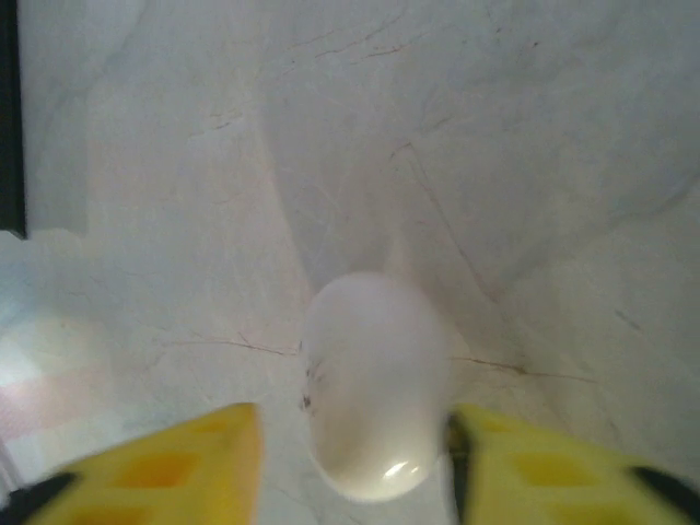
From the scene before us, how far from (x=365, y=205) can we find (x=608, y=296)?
6.1 cm

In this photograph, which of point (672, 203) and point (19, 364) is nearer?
point (672, 203)

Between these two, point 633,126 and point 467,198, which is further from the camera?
point 467,198

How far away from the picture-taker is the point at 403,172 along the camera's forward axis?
10.8cm

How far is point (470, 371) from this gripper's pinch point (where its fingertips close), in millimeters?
31

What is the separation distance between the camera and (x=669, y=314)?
0.245 feet

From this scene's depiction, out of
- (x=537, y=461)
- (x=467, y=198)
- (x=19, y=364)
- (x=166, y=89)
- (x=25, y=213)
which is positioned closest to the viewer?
(x=537, y=461)

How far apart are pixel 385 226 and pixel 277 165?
0.05 m

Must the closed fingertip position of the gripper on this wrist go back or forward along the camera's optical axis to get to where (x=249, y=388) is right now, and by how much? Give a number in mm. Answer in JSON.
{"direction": "forward", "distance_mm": 65}

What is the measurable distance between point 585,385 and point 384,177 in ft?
0.21

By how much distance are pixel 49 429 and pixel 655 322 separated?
1.365ft

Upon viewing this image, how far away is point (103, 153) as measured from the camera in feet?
0.75

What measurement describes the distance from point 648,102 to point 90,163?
0.26m

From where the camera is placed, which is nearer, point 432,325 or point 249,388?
point 432,325

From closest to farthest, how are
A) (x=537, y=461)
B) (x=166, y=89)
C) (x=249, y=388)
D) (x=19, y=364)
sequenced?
1. (x=537, y=461)
2. (x=249, y=388)
3. (x=166, y=89)
4. (x=19, y=364)

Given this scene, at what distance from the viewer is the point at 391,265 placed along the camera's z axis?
11.2cm

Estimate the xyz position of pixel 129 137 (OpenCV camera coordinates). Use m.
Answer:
(-0.104, -0.061, 0.205)

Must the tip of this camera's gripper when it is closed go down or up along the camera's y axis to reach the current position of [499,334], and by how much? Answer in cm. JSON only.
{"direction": "up", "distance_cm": 2.0}

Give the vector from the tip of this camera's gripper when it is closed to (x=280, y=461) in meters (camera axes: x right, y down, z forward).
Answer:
(-0.024, 0.034, 0.057)

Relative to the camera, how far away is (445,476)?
0.11 meters

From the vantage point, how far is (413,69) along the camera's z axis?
10.3 cm

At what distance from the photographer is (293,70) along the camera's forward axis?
0.425 feet

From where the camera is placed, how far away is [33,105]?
298 millimetres

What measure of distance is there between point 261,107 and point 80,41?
167 millimetres

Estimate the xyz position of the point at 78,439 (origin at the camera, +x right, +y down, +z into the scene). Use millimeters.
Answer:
(-186, 122, 297)

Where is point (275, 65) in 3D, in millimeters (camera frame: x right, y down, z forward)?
(-22, -63, 134)

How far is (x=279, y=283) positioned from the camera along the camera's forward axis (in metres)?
0.14
